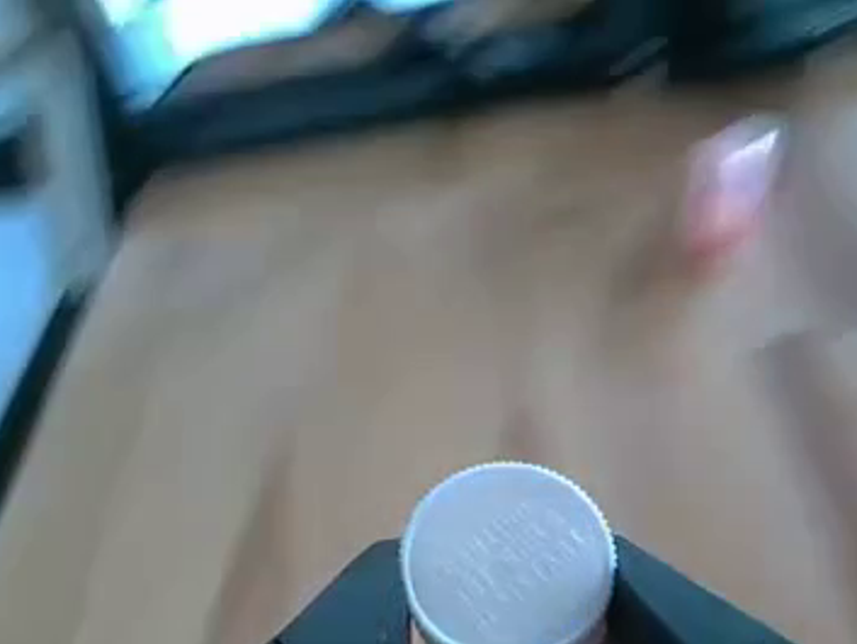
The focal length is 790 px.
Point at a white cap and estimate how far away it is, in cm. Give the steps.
Location: (508, 543)
Edge pixels: (404, 573), (613, 573)
Span in the image = 613 - 404 = 209 px
Actual span: about 2.4 cm
Distance from the camera = focal length * actual span / span in the image = 790 * 2.4 / 209 = 9.1 cm
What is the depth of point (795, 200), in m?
0.36
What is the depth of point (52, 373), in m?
0.38
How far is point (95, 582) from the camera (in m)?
0.29
